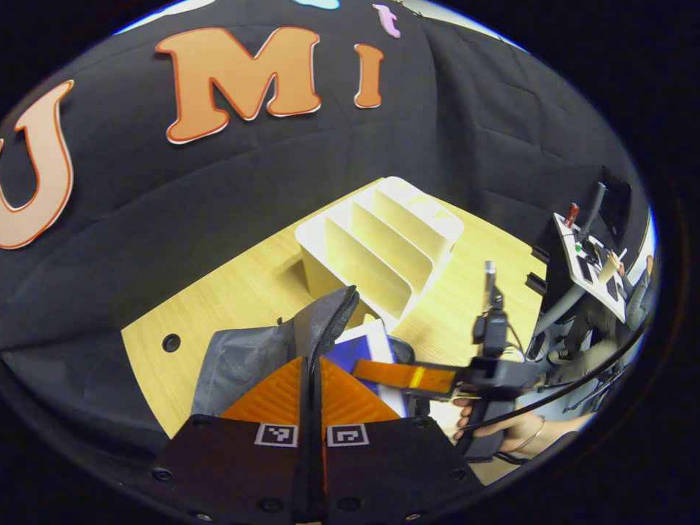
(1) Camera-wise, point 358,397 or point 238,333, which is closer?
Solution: point 358,397
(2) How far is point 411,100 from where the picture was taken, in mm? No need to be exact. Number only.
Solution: 697
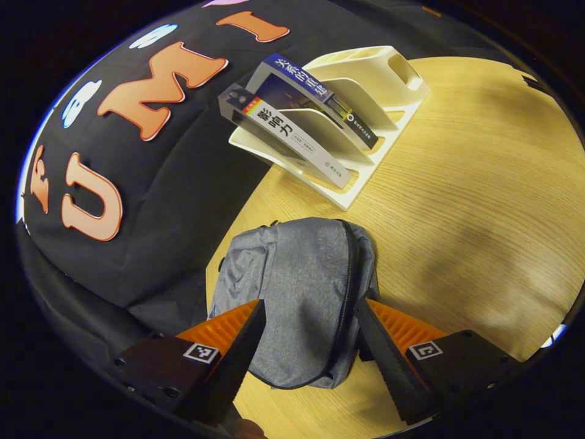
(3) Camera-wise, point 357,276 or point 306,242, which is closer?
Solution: point 357,276
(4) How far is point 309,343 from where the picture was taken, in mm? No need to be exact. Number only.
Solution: 170
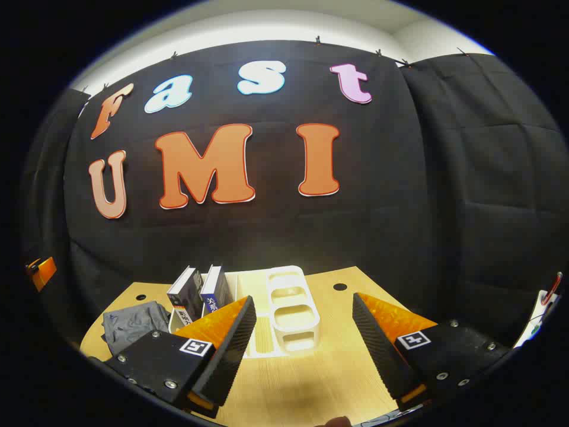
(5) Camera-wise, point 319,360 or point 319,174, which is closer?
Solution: point 319,360
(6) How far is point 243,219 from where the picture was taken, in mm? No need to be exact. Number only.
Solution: 667
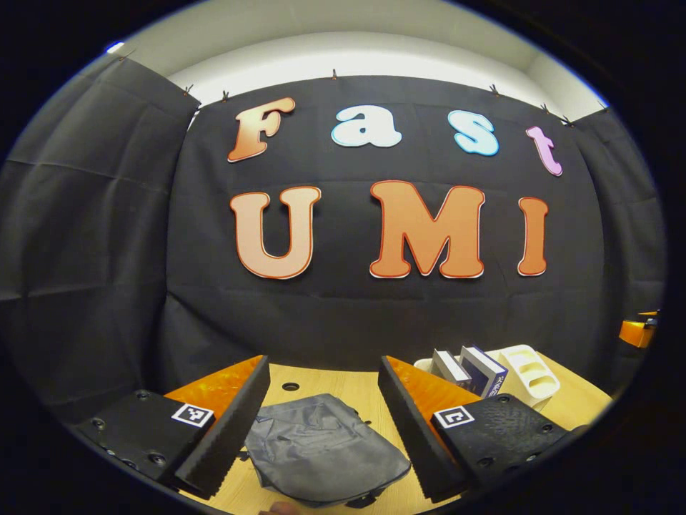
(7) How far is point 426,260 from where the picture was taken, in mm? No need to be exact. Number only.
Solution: 669
